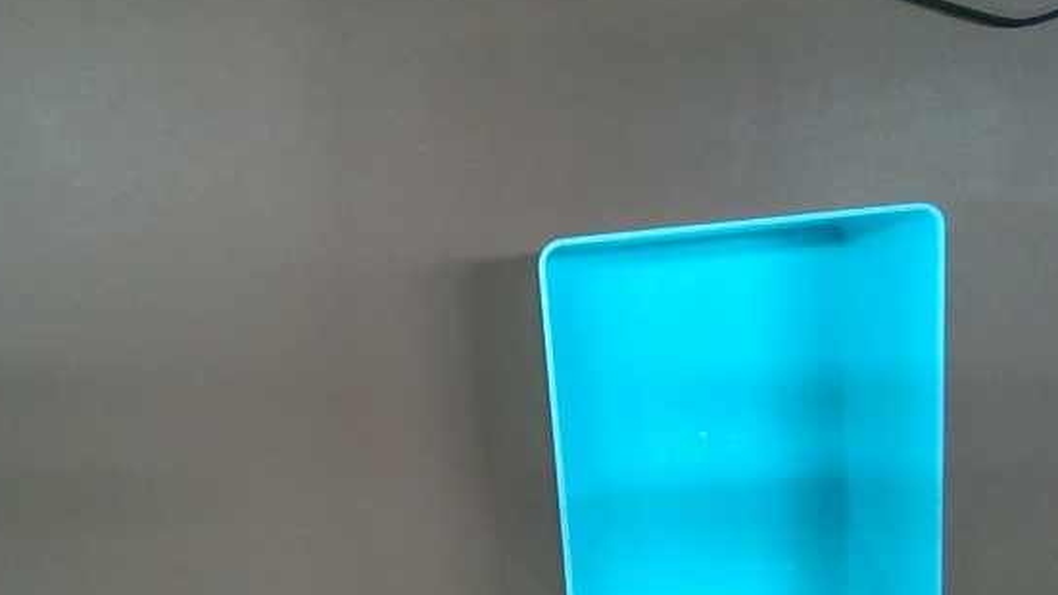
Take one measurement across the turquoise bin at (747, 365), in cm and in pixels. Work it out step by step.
True span ≈ 24.8 cm
Edges: (557, 482), (941, 450)
Span in the image = √((941 − 557)² + (482 − 450)²) = 385 px
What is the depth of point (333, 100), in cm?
51.1
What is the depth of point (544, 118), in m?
0.513
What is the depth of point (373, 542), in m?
0.556
